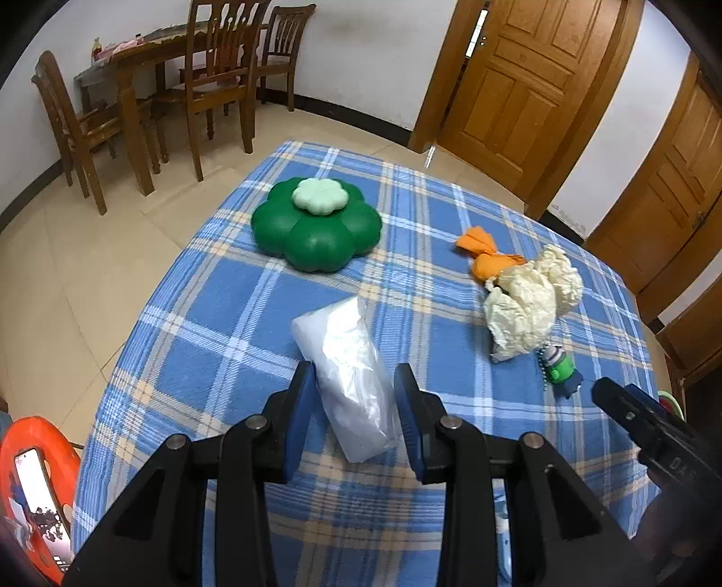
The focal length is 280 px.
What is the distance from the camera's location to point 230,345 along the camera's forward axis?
0.146 m

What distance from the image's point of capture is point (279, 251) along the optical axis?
0.593ft

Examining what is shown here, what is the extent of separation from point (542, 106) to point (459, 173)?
0.780 metres

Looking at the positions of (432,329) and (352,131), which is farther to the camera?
(352,131)

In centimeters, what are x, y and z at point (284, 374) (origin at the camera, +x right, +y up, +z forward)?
(-4.0, -4.1, 14.4)

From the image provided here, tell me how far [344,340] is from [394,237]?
131 millimetres

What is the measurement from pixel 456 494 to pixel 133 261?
1.142 meters

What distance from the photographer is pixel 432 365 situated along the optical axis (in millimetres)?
165

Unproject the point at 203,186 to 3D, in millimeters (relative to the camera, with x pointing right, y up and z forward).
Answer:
(-716, 518, 1071)

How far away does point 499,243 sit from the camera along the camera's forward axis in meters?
0.256

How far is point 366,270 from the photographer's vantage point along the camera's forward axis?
0.198 m

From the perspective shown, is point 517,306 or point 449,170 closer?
point 517,306

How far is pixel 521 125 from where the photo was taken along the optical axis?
131.7 centimetres

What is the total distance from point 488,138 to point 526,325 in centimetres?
194.7

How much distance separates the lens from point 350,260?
0.656 ft

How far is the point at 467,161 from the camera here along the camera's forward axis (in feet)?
5.698

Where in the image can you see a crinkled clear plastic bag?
(348, 361)

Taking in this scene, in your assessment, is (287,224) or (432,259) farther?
(432,259)
